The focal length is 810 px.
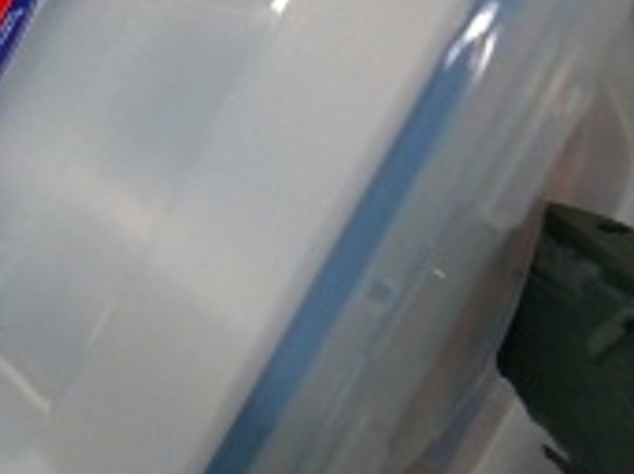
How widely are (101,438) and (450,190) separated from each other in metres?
0.050

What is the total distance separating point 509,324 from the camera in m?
0.096

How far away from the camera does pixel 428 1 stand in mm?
94

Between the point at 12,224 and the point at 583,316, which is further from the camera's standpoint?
the point at 12,224

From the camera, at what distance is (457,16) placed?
0.092 meters

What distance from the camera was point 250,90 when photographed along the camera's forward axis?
10.3 centimetres

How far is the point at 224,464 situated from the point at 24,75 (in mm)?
76

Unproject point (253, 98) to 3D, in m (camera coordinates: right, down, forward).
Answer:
(-0.008, -0.018, 0.102)

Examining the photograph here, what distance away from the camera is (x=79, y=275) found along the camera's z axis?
0.107m

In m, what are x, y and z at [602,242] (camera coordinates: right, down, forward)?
(0.027, 0.000, 0.086)

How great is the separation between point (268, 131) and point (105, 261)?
2.8 centimetres

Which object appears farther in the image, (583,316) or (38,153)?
(38,153)

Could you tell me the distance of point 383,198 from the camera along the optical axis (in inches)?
3.45

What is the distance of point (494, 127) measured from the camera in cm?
9.1

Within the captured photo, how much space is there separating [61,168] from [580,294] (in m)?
0.072

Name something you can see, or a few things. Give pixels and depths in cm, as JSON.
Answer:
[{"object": "container", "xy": [216, 109], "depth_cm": 10.4}]

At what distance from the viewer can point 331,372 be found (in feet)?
0.284
